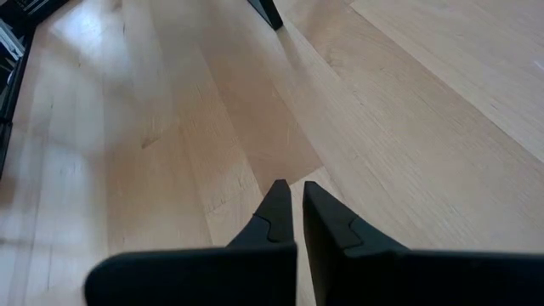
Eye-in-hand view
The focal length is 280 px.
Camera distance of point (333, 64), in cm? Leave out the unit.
22.6
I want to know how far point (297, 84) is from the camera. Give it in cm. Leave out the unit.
23.1
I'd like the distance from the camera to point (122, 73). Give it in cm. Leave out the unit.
35.3
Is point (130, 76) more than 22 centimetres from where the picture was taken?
Yes
